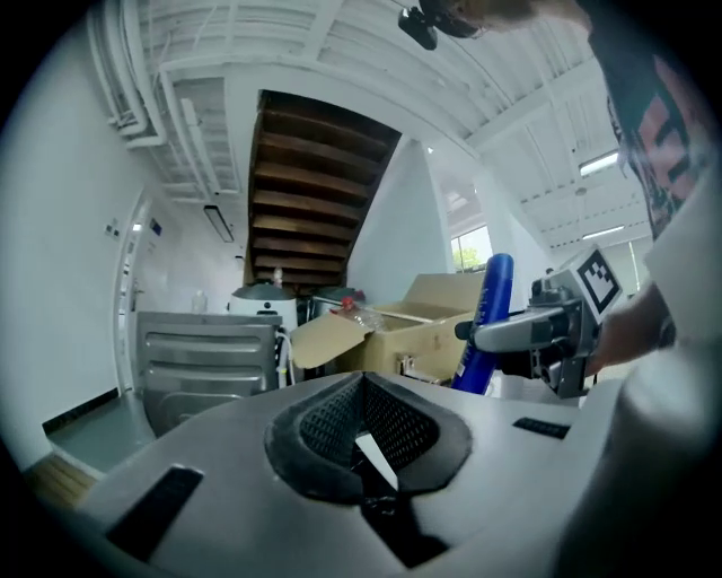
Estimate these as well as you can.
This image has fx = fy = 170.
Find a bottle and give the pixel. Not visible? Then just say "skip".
(484, 321)
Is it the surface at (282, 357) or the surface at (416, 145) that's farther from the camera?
The surface at (416, 145) is the more distant one.
